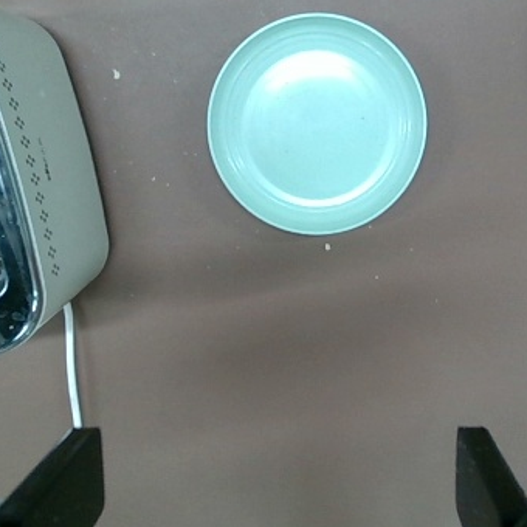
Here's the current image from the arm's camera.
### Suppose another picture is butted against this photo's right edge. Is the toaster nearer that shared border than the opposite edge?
no

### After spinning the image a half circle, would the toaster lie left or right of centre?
right

